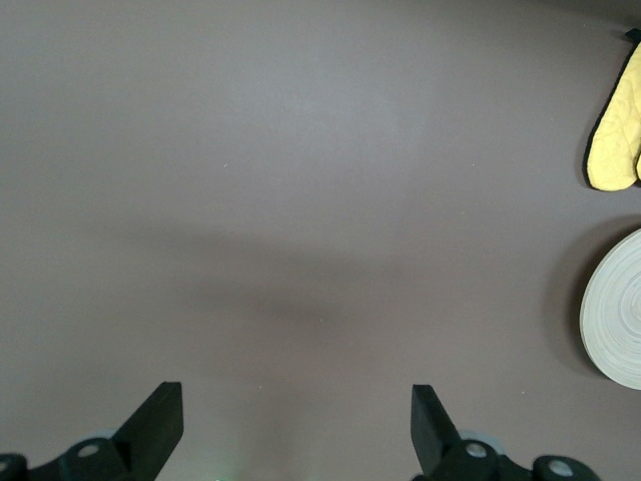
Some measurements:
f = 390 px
point column 164, row 428 observed depth: 134 mm
point column 76, row 127 distance to camera: 547 mm
more remote of point column 552, row 437 and point column 536, row 68: Point column 552, row 437
Distance (point column 536, row 68, point column 164, row 428): 663 mm
point column 522, row 218 observed depth: 621 mm
est. distance point column 86, row 299 to point column 552, row 437: 844 mm
measured depth of point column 487, row 144: 592 mm
depth of point column 86, row 299: 598 mm
